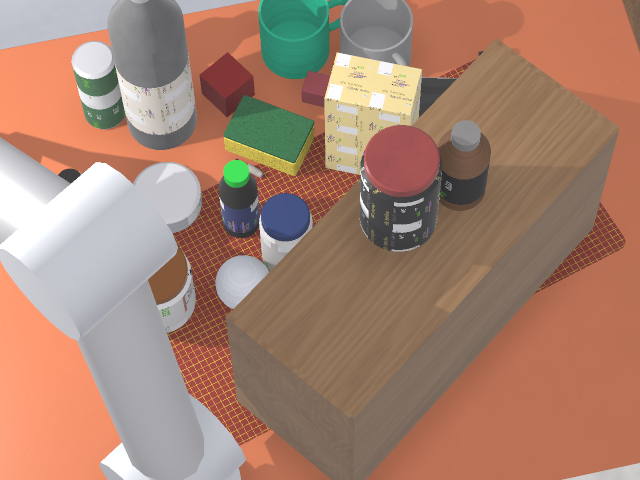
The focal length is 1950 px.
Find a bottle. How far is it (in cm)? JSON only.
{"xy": [239, 200], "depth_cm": 229.1}
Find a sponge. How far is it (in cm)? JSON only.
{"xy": [269, 135], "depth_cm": 239.3}
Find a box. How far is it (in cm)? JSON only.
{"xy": [366, 106], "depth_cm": 225.4}
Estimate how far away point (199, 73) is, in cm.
248.0
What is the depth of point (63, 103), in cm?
246.3
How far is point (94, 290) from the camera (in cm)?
168.2
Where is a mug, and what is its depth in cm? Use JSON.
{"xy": [377, 30], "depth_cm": 250.0}
